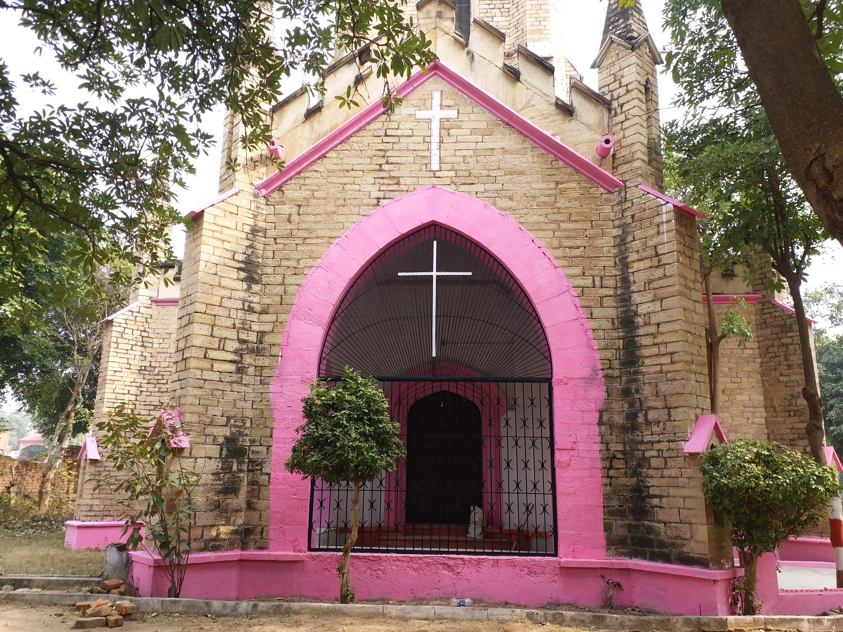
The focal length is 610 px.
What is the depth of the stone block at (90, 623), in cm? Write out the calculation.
Edges: (74, 623), (106, 622)
Real size: about 27.4 cm
Size in pixels = sqrt((106 - 74)^2 + (623 - 622)^2) = 32 px
Distance = focal length * real size / size in pixels = 610 * 27.4 / 32 = 522.3 cm
